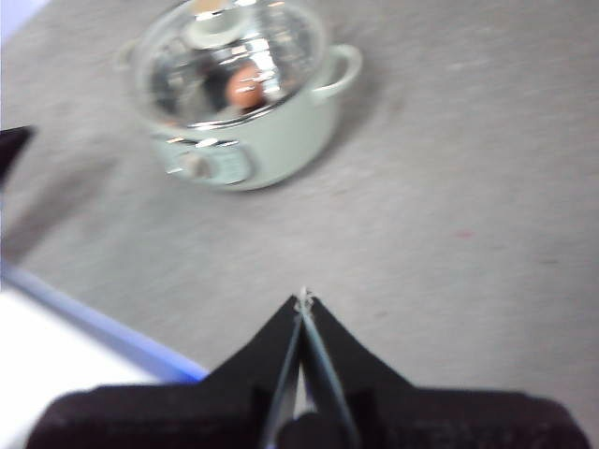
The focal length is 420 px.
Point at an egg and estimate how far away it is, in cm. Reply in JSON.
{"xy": [244, 88], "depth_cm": 52.6}
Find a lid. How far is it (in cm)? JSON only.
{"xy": [217, 63], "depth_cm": 55.5}
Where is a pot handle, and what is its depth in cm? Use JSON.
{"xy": [342, 51], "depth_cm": 48.1}
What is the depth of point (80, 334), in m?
0.487
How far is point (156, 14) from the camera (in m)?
0.770
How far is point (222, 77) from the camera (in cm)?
56.6
